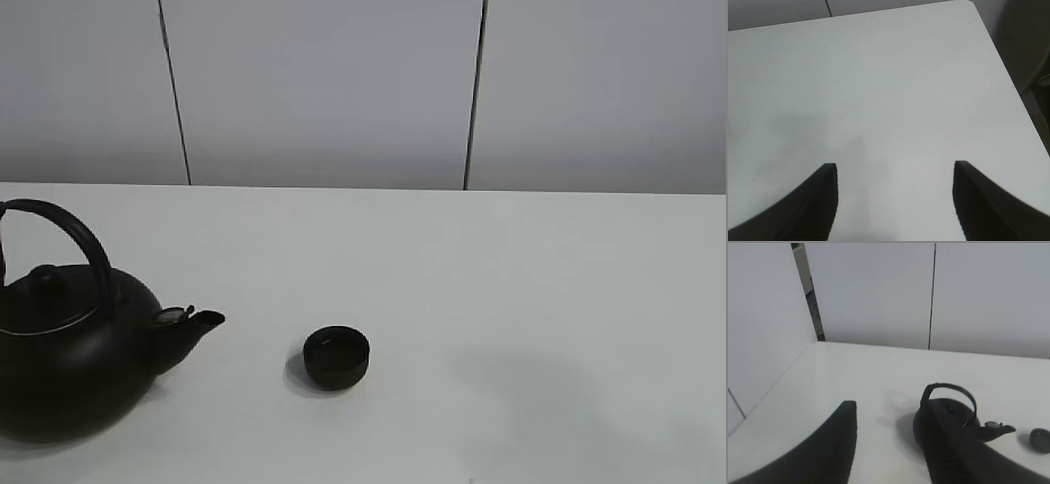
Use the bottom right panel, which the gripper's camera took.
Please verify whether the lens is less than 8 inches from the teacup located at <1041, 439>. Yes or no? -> no
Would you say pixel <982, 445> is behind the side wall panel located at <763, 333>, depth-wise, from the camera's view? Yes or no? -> no
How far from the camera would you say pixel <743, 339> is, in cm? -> 59.5 centimeters
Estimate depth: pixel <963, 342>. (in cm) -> 87.1 centimeters
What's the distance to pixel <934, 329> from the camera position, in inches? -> 34.1 inches
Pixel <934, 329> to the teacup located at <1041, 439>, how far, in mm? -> 467 millimeters
